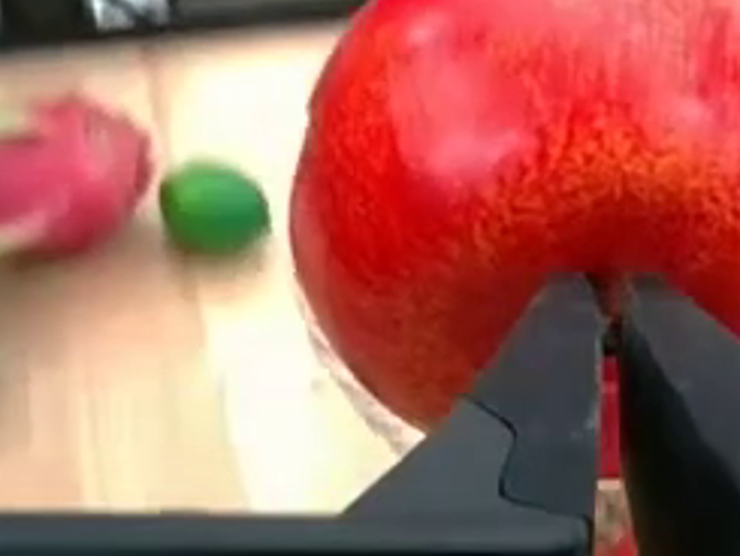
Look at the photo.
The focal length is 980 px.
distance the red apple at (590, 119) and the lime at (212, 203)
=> 0.485 meters
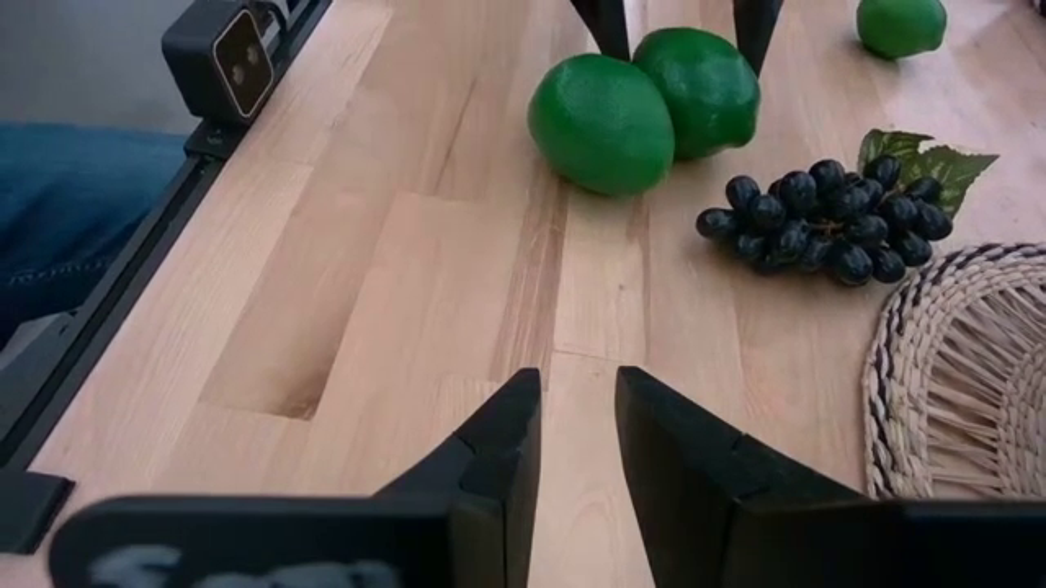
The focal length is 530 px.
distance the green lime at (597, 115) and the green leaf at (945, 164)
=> 0.203 meters
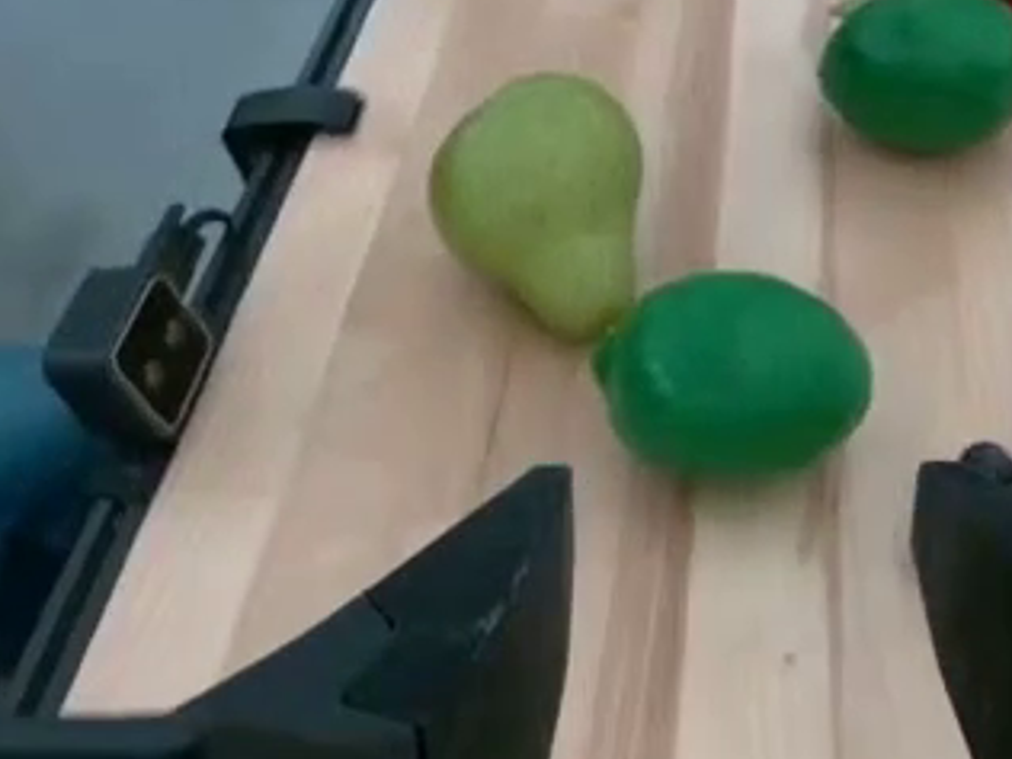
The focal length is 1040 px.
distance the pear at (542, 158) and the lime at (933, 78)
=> 0.160 meters
